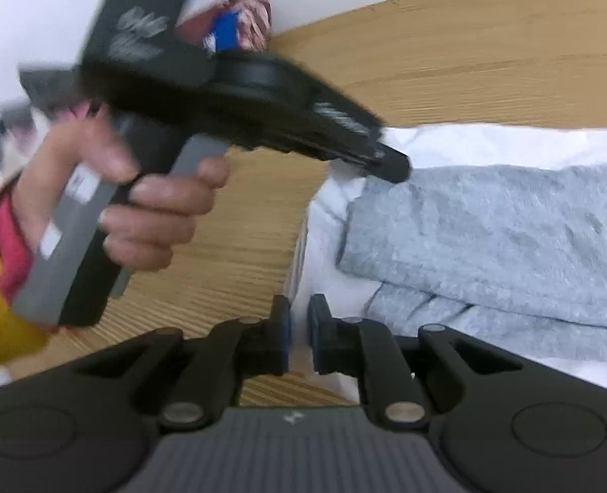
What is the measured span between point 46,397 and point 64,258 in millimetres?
101

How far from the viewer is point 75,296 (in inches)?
5.80

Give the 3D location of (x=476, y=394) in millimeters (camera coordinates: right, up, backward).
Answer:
(35, -29, -66)

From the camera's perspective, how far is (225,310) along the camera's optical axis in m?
0.28

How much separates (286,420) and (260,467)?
12 millimetres

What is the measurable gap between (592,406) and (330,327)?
7.3 centimetres

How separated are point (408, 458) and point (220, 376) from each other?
42 mm

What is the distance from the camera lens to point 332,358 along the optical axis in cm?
9.8

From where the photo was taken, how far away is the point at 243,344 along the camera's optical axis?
0.09m

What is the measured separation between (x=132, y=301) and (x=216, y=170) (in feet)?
0.83

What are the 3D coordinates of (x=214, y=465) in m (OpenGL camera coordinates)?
(-0.014, -0.034, -0.050)

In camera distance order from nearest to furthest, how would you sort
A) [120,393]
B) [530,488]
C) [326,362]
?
1. [530,488]
2. [120,393]
3. [326,362]

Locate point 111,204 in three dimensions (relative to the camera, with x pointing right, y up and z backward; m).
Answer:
(-0.082, 0.018, -0.148)

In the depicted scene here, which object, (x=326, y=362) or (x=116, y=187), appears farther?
(x=116, y=187)

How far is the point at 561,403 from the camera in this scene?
0.190 feet

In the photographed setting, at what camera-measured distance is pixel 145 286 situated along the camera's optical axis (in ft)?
1.21

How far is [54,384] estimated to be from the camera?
62mm

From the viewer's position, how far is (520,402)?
6.1cm

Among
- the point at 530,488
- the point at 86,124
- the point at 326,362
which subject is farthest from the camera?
the point at 86,124

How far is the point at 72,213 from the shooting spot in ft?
0.46

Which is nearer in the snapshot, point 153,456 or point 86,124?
point 153,456
